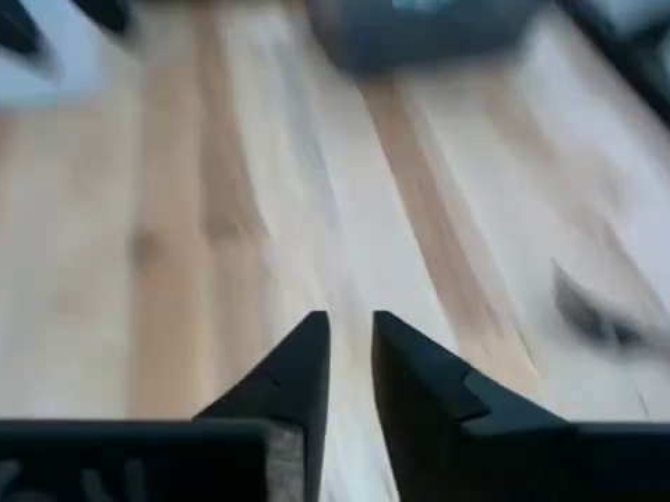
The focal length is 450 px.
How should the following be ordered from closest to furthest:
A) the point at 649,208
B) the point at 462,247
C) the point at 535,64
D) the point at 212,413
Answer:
the point at 212,413 → the point at 462,247 → the point at 649,208 → the point at 535,64

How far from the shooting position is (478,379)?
7.3cm

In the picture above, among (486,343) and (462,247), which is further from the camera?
(462,247)

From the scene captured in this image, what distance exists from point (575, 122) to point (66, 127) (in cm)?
39.9

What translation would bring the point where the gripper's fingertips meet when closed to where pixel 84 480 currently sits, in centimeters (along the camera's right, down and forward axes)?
(-2.5, -0.1, -7.5)

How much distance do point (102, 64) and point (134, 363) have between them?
279 mm

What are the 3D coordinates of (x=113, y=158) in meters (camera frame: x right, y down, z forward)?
(-0.160, -0.067, 0.317)

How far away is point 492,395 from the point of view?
6.7cm

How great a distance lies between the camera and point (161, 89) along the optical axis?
1.194 feet

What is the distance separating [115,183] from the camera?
0.997 ft

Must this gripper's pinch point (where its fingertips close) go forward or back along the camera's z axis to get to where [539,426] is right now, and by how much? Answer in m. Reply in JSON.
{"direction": "back", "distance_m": 0.051}

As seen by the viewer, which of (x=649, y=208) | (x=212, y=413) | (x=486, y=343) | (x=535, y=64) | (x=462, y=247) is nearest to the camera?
(x=212, y=413)

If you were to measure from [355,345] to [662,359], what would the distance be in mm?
170

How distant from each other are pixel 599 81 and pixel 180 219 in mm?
374

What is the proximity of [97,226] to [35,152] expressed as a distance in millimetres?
91

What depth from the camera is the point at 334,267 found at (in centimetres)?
27.8

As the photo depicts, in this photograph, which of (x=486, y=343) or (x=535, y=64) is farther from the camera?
(x=535, y=64)

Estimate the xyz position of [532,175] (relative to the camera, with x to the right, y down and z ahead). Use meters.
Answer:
(0.142, -0.055, 0.335)

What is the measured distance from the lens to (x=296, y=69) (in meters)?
0.392

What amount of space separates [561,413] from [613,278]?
0.101m

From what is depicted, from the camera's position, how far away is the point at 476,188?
324mm

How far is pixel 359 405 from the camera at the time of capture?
0.758 feet

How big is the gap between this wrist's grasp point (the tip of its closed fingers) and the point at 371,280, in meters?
0.165

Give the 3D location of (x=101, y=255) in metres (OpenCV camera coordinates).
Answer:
(-0.144, 0.003, 0.270)

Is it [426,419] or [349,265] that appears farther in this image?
[349,265]

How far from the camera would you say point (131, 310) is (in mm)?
251

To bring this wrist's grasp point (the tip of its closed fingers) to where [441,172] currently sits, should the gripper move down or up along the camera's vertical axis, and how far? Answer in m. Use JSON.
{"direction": "up", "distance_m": 0.076}
